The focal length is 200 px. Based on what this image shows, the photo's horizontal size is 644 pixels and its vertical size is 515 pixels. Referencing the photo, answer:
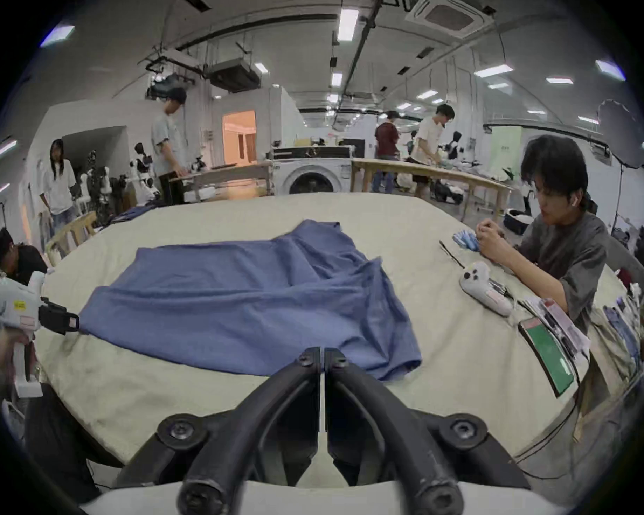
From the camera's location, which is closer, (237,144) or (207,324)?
(207,324)

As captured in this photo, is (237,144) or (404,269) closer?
(404,269)

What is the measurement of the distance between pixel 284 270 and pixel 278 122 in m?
6.428

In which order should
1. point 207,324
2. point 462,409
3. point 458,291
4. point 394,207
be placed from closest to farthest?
1. point 462,409
2. point 207,324
3. point 458,291
4. point 394,207

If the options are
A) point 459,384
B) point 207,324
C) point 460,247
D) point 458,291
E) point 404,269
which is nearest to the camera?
point 459,384

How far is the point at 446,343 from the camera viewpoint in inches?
8.78

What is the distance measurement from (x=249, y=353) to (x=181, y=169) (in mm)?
1925

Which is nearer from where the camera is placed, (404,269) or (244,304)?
(244,304)

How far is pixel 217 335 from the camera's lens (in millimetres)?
233

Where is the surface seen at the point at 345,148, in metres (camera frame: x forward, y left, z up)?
(1.311, -0.171, 0.792)

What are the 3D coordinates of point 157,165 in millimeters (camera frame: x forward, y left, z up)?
(1296, 1518, 861)

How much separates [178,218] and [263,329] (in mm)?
844

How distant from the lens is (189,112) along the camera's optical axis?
13.171 ft

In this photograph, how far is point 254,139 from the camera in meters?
5.381

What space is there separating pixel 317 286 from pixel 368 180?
1.393 m

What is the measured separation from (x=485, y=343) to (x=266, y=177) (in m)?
1.708

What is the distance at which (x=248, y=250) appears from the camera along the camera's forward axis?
0.422 meters

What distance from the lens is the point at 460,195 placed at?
3360 millimetres

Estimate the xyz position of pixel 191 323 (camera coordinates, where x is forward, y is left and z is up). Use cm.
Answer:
(24.7, 19.6, -9.8)

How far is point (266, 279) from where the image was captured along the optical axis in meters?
0.345

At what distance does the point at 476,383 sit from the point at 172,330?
1.382 feet

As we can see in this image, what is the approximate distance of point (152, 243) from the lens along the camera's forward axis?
0.518 metres

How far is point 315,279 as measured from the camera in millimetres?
332
